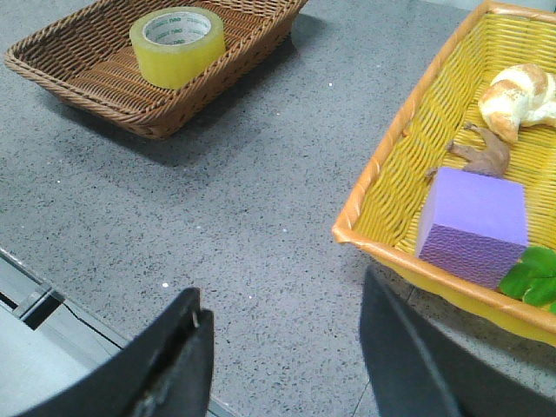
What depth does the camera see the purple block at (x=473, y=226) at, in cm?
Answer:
I'd estimate 29.0 cm.
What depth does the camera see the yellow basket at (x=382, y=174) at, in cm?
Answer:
I'd estimate 34.4 cm.
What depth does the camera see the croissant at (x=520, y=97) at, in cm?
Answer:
I'd estimate 41.4 cm.
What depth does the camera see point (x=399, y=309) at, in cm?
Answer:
I'd estimate 9.4 cm.
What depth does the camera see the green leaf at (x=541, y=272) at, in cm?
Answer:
I'd estimate 30.8 cm.
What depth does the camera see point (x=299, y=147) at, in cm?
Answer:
I'd estimate 46.3 cm.
